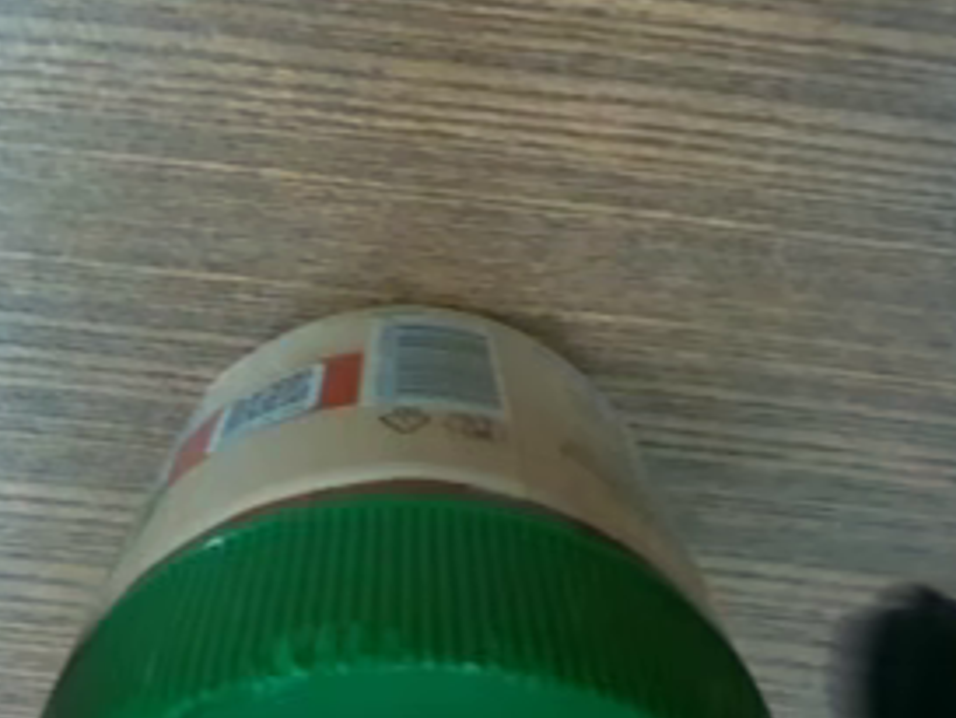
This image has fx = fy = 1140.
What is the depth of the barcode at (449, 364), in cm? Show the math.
Physical size: about 1.3 cm
Edges: (378, 360), (493, 368)
Apparent size = sqrt((493 - 378)^2 + (368 - 360)^2) = 115 px
Depth = focal length * physical size / apparent size = 1140 * 1.3 / 115 = 12.9 cm
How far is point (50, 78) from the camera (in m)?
0.15
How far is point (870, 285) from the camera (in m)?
0.15
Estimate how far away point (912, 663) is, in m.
0.09
